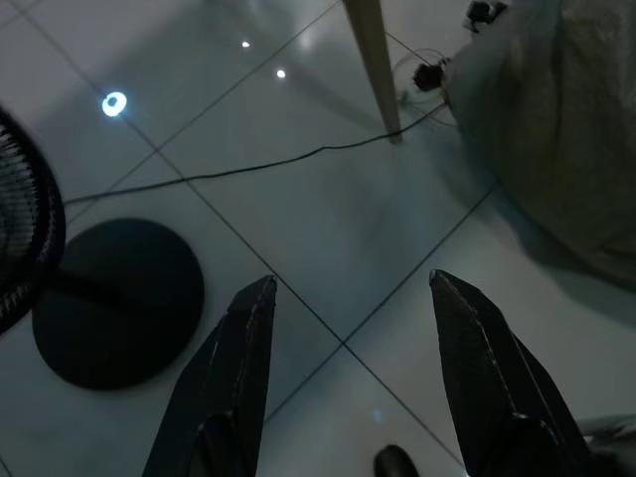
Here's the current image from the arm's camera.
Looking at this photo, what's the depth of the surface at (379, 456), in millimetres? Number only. 665
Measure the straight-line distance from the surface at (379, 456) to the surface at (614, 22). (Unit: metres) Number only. 0.672
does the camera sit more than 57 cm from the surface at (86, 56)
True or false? true
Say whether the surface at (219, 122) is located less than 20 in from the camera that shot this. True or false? false
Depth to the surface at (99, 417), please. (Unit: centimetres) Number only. 79.4
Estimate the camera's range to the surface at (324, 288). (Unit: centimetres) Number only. 78.5
